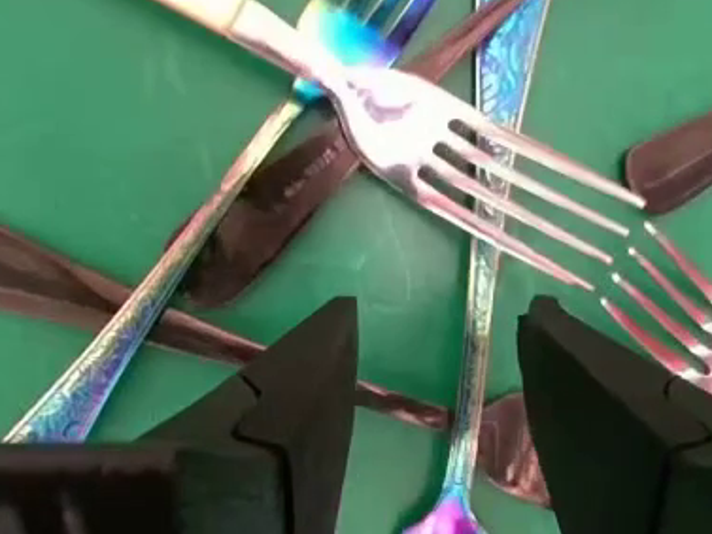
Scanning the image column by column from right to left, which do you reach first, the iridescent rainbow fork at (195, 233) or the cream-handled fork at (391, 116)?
the cream-handled fork

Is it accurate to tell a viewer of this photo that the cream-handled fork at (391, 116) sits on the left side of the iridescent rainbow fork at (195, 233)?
no

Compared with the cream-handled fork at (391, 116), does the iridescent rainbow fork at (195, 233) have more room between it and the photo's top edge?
yes

